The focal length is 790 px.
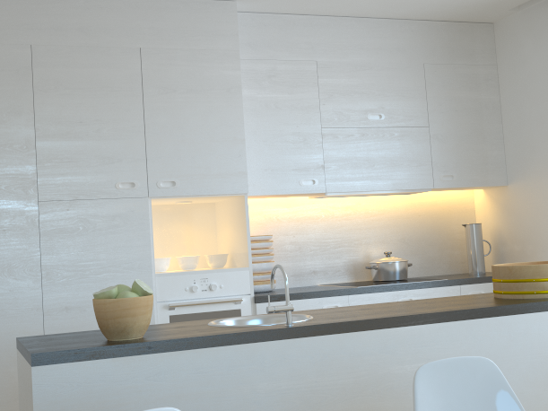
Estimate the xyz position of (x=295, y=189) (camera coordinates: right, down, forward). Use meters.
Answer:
(0.13, -0.10, 4.98)

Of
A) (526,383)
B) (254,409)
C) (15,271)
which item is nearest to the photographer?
(254,409)

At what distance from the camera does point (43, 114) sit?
423 centimetres

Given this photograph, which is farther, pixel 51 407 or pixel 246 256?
pixel 246 256

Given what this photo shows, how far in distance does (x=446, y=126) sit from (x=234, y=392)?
3292mm

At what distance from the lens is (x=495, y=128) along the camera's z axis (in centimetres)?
559

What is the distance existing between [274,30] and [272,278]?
2487 millimetres

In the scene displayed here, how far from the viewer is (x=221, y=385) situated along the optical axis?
263 centimetres

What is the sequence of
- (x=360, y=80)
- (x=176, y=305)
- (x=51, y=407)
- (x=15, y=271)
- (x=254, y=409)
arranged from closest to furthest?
(x=51, y=407), (x=254, y=409), (x=15, y=271), (x=176, y=305), (x=360, y=80)

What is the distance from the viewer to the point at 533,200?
5363mm

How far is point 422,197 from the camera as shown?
578 centimetres

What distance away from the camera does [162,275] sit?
4.43 meters

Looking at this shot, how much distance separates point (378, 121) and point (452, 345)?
2503 millimetres

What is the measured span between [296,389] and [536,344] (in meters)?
1.02

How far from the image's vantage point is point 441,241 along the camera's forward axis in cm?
581

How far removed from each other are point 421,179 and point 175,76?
1833 millimetres

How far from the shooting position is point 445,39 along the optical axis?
5.49m

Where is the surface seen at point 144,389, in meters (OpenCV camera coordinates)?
(-0.41, 0.59, 2.53)

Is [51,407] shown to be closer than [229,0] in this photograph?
Yes

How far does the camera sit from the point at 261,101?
493 centimetres

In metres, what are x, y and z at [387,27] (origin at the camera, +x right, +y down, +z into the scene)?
(0.75, -1.19, 5.32)

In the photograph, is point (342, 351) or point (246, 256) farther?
point (246, 256)

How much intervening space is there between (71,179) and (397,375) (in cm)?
220
